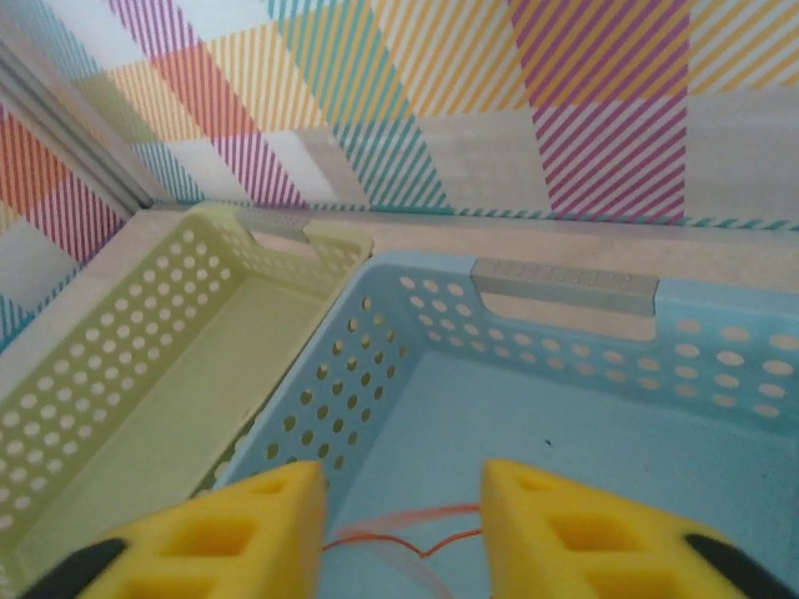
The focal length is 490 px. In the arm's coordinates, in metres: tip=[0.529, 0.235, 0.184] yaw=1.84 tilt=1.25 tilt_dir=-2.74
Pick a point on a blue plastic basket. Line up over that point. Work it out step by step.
Blue plastic basket: pixel (415, 386)
Spot straight below the gripper: below the picture
Gap right in the picture: about -0.049 m
Gap up in the picture: about 0.132 m
Picture right, in the arm's axes = (cos(yaw), sin(yaw)) = (cos(1.84), sin(1.84)) = (-0.266, 0.964)
Picture up, in the arm's axes = (-sin(yaw), cos(yaw)) = (-0.964, -0.266)
Move = gap right * picture right + gap up * picture up = -0.049 * (-0.266, 0.964) + 0.132 * (-0.964, -0.266) = (-0.114, -0.082) m
Goal = tip + move = (0.529, 0.235) + (-0.114, -0.082) = (0.415, 0.153) m
Distance to move = sqrt((-0.114)^2 + (-0.082)^2) = 0.140 m
Already lined up (within 0.02 m)? 0.140 >= 0.02, so no
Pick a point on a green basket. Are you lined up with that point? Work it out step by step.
Green basket: pixel (134, 412)
Spot straight below the gripper: below the picture
Gap right in the picture: about -0.288 m
Gap up in the picture: about 0.169 m
Picture right, in the arm's axes = (cos(yaw), sin(yaw)) = (cos(1.84), sin(1.84)) = (-0.266, 0.964)
Picture up, in the arm's axes = (-sin(yaw), cos(yaw)) = (-0.964, -0.266)
Move = gap right * picture right + gap up * picture up = -0.288 * (-0.266, 0.964) + 0.169 * (-0.964, -0.266) = (-0.086, -0.323) m
Goal = tip + move = (0.529, 0.235) + (-0.086, -0.323) = (0.443, -0.088) m
Distance to move = sqrt((-0.086)^2 + (-0.323)^2) = 0.334 m
Lined up (within 0.02 m)? 0.334 >= 0.02, so no
